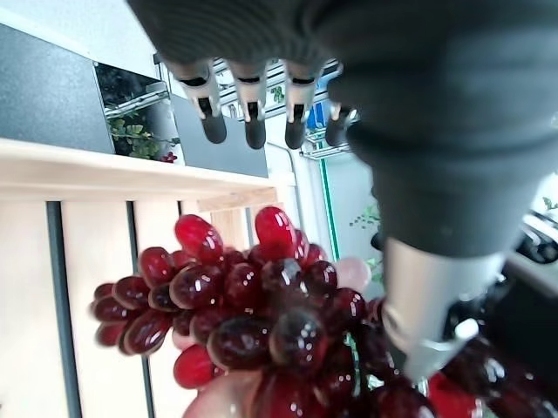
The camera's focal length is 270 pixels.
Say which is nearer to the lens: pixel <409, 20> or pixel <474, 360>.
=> pixel <409, 20>
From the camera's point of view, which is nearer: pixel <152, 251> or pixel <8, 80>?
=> pixel <152, 251>
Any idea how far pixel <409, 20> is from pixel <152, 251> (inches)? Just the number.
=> 6.1
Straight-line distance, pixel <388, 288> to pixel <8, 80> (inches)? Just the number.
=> 14.0
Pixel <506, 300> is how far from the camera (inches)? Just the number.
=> 4.5
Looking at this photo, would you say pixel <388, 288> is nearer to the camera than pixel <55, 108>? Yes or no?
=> Yes.
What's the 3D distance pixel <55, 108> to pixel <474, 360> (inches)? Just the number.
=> 15.5
